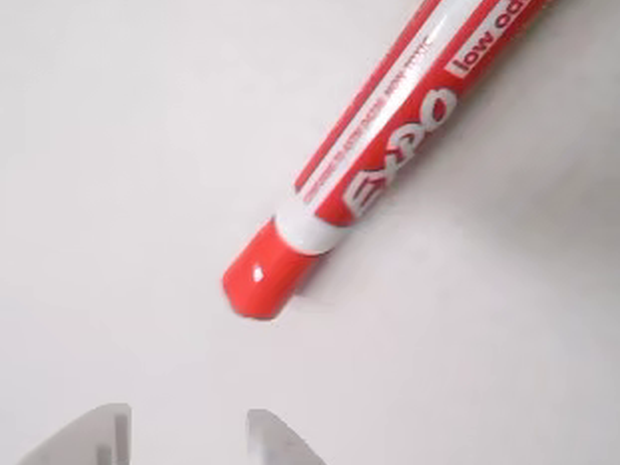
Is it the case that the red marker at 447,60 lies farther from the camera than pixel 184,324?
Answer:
no
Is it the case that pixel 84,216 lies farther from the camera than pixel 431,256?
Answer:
yes
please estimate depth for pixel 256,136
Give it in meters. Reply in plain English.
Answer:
Roughly 0.179 m from the viewpoint.
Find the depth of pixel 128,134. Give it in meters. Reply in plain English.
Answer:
0.192 m or so.
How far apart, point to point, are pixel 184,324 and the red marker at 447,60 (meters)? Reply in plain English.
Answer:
roughly 0.110 m
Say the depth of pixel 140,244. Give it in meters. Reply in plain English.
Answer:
Its depth is about 0.205 m.
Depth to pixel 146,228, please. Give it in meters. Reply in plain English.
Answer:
It's roughly 0.202 m from the lens.
